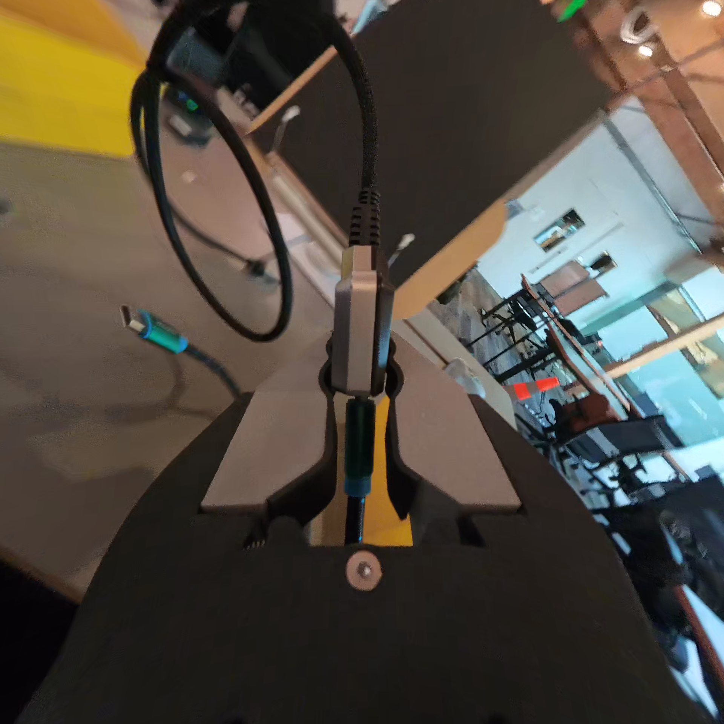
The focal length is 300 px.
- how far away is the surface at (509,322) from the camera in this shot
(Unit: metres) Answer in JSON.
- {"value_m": 4.663}
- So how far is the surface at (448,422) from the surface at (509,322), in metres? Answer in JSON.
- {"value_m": 5.137}
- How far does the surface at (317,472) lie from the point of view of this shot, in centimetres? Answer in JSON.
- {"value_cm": 7.0}
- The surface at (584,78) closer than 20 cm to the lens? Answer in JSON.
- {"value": false}
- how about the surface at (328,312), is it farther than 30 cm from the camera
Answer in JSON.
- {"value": true}
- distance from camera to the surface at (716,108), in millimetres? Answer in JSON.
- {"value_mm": 3443}
